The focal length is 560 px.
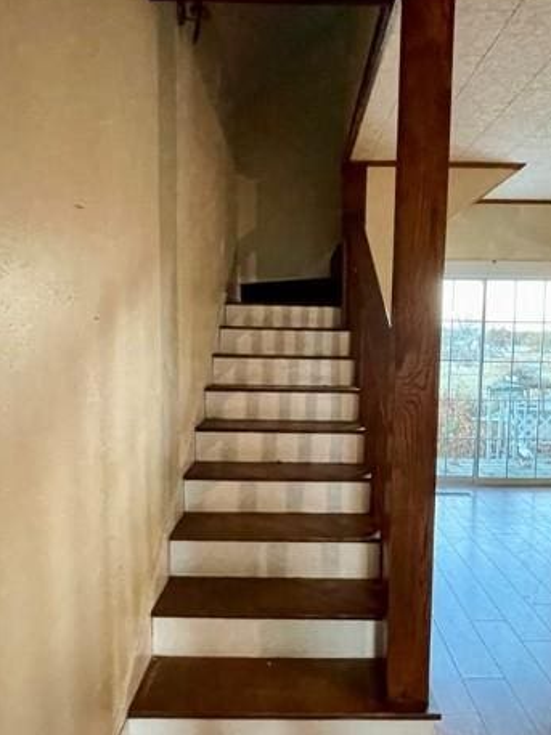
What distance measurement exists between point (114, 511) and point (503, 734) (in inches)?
64.0

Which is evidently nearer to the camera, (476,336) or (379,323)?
(379,323)

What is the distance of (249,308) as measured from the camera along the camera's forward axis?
4009mm

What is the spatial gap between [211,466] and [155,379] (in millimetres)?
794

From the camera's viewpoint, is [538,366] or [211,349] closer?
[211,349]

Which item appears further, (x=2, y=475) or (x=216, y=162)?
(x=216, y=162)

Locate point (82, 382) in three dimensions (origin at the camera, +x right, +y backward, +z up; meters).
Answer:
(-0.49, -1.47, -0.04)

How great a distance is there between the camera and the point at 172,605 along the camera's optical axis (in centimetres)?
212

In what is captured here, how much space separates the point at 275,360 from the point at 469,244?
2.72m

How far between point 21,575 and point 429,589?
46.9 inches

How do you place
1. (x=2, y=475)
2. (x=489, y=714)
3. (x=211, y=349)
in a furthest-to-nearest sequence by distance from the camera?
1. (x=211, y=349)
2. (x=489, y=714)
3. (x=2, y=475)

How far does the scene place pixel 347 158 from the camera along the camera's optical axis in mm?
3959

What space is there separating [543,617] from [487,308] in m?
3.12

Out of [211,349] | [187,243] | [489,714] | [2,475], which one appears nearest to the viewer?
[2,475]

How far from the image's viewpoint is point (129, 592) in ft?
6.10

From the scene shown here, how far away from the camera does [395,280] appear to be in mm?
1689

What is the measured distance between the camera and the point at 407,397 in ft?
5.59

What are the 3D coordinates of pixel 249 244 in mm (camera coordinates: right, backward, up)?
(-217, -5082, 1093)

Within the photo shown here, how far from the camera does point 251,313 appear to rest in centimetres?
402

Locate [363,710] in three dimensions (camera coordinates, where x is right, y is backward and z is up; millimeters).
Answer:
(292, -1774, -1124)

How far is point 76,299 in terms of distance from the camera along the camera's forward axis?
1424 mm

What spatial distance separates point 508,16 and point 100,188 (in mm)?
1678

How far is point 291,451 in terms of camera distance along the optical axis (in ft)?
9.57
